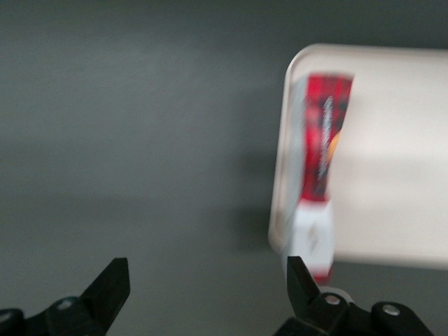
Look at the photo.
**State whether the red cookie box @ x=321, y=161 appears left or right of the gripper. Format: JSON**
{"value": "right"}

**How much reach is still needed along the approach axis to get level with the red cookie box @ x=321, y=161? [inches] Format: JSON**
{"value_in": 5.1}

